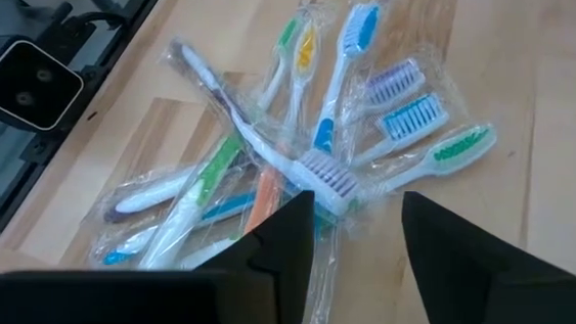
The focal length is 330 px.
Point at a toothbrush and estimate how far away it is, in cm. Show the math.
Position in the image: (407, 125)
Edges: (387, 113), (404, 147)
Size in pixels = √((404 − 387)² + (147 − 113)²) = 38 px
Actual size ≈ 1.8 cm
Depth = focal length × actual size ÷ size in pixels = 330 × 1.8 ÷ 38 = 15.6 cm
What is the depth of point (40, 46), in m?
0.211
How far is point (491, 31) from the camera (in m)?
0.179
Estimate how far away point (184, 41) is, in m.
0.238
